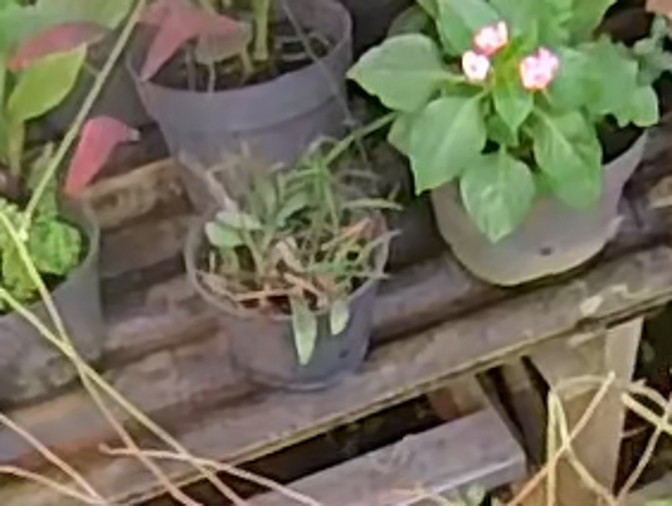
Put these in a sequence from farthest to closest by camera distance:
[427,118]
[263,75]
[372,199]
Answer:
[263,75], [372,199], [427,118]

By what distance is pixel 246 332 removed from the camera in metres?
1.05

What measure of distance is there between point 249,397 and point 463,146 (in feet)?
1.00

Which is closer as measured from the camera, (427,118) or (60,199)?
(427,118)

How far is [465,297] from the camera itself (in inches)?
43.93

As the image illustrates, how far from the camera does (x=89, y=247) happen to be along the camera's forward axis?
40.72 inches

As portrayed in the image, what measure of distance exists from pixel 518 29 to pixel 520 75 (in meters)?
0.04

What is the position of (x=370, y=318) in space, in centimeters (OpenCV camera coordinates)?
(2.8, 5.3, 106.7)

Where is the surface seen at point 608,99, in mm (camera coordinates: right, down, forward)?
(194, -109, 954)

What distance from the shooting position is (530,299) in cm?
110.2

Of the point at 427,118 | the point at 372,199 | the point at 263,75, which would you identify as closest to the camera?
the point at 427,118

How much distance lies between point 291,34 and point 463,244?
245 mm

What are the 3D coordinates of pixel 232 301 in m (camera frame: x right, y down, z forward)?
(-0.076, 0.036, 0.981)

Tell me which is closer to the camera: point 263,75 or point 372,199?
point 372,199

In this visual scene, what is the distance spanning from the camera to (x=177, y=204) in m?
1.24

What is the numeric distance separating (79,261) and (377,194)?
0.24 metres

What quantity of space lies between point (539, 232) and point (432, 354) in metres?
0.13

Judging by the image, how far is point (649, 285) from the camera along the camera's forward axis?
1.12 meters

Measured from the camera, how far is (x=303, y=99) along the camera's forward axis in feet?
3.69

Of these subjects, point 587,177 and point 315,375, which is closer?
point 587,177

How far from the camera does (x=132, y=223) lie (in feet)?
4.03

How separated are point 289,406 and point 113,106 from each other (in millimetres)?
322

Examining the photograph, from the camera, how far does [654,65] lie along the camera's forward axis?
101.0 cm
